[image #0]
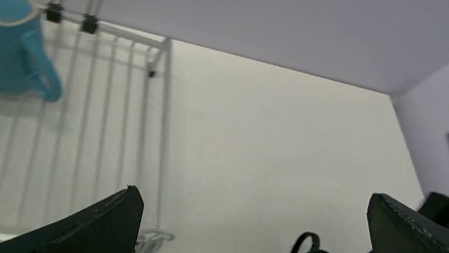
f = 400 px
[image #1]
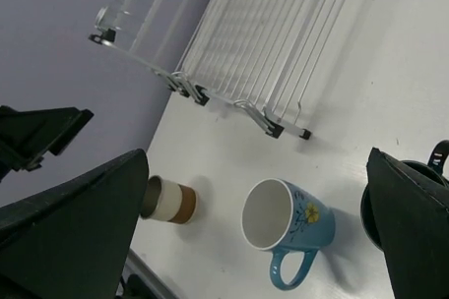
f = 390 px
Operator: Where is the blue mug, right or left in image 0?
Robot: Left
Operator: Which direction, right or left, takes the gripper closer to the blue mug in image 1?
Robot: Right
